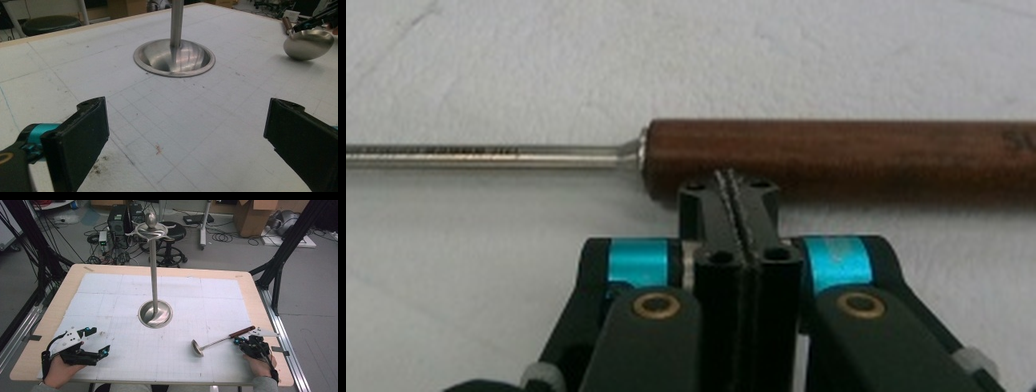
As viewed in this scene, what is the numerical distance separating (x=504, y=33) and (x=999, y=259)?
0.427 feet

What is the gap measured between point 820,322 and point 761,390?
17mm

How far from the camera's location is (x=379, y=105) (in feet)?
0.45

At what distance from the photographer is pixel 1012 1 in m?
0.15

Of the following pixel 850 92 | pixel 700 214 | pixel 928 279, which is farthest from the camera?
pixel 850 92

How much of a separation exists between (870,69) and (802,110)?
0.02 metres

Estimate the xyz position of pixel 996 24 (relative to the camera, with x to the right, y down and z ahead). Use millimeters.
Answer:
(78, -44, 143)

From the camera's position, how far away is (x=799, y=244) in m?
0.08

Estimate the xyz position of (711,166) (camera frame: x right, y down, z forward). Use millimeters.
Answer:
(4, -6, 102)

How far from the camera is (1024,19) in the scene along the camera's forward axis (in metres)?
0.14

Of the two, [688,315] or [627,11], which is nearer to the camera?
[688,315]

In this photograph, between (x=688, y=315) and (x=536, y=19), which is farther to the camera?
(x=536, y=19)

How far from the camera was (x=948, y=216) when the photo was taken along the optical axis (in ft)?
0.38

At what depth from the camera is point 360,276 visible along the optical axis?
0.11 meters

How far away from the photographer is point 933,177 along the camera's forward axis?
11.3 cm

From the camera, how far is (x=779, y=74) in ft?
0.45

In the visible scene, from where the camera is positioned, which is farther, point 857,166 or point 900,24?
point 900,24

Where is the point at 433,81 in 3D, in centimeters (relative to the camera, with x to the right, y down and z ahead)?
(-6.7, -2.9, 13.9)

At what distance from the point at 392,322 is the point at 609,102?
0.223ft

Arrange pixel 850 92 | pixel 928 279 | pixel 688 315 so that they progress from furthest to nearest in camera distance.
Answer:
1. pixel 850 92
2. pixel 928 279
3. pixel 688 315

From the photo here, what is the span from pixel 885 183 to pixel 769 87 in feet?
0.12

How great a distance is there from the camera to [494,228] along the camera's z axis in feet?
0.39

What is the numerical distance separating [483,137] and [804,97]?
0.254 feet
